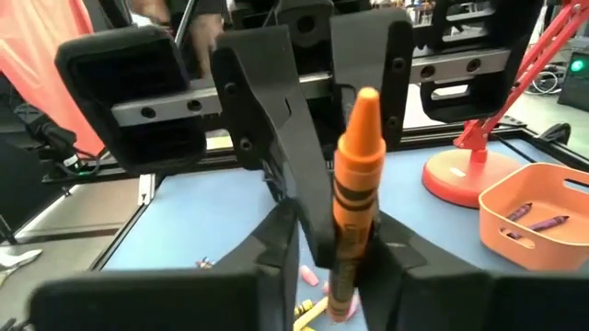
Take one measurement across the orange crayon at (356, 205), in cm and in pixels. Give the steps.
Actual size ≈ 1.0 cm
Edges: (333, 202), (377, 208)
Size in the image = √((377 − 333)² + (208 − 202)²) = 44 px
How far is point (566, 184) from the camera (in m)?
0.382
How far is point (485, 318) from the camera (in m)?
0.039
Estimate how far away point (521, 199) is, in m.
0.400
